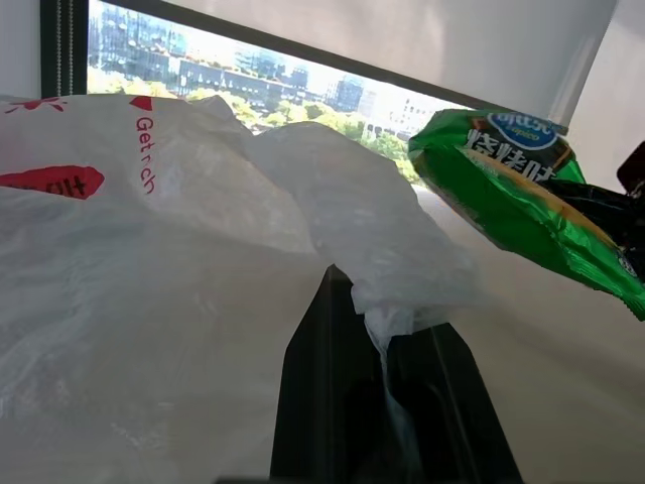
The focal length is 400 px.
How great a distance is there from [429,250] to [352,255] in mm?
15

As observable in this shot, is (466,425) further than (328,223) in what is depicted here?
No

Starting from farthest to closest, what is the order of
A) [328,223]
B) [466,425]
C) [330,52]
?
1. [330,52]
2. [328,223]
3. [466,425]

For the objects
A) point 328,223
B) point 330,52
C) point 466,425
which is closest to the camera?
point 466,425

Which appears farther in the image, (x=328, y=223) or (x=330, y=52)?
(x=330, y=52)

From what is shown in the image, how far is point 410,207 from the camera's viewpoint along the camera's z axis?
0.08 meters

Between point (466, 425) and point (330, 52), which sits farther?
point (330, 52)

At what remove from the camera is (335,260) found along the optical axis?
0.08m

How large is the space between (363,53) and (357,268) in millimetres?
876

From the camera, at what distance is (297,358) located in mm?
67

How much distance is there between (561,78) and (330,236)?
118.2 cm

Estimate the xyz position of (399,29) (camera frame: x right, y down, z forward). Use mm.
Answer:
(165, -462, 844)

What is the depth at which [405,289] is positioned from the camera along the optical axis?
0.07 meters

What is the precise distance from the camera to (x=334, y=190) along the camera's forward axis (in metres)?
0.10

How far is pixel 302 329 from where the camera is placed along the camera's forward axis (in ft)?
0.24

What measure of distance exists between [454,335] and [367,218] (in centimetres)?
2.9

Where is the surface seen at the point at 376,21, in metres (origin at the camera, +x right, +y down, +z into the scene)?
(0.113, -0.468, 0.826)

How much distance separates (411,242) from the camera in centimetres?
7.4

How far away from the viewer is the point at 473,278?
0.07 meters

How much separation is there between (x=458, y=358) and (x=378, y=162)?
0.06m

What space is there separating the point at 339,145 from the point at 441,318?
0.06 m

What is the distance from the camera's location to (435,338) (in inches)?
2.57

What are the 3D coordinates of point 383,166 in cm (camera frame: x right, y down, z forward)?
(1.5, -1.9, 9.9)
